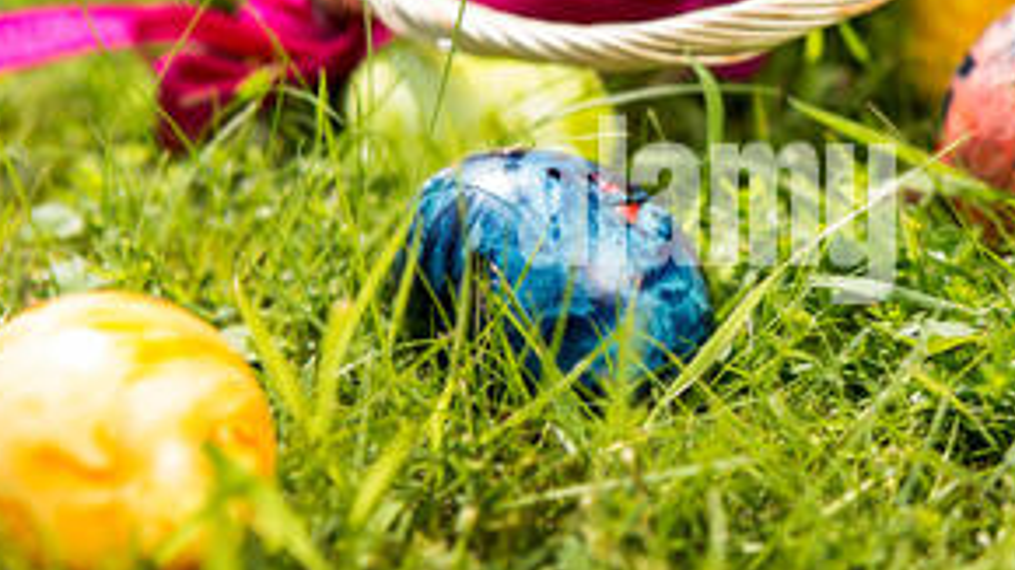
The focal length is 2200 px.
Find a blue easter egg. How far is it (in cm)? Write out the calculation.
Position in the image: (565, 260)
Endpoints: (425, 194), (708, 330)
Span in pixels = √((708 - 425)² + (330 - 194)²) = 314 px
True span ≈ 5.5 cm
Distance = focal length · true span / span in pixels = 2200 · 5.5 / 314 = 38.5 cm
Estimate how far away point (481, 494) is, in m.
0.37
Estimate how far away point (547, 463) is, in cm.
37.5
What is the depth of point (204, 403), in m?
0.35
